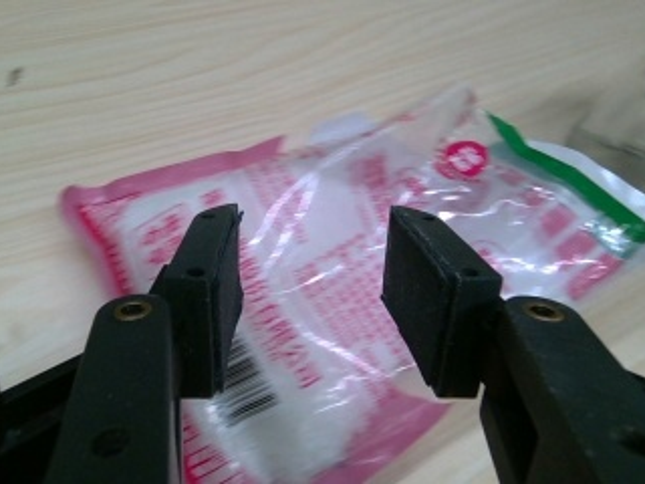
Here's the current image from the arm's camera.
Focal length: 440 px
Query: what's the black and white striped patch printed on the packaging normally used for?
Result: it's a barcode, used for scanning the product at a checkout.
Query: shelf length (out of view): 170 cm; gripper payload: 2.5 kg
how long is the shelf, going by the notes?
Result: 170 cm
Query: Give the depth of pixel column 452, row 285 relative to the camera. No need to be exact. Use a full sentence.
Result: Seen from the camera, pixel column 452, row 285 lies at a depth of 81mm.
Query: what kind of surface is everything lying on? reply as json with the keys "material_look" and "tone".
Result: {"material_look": "wood grain", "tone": "light"}
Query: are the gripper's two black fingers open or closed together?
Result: they're open, with a clear gap between them.
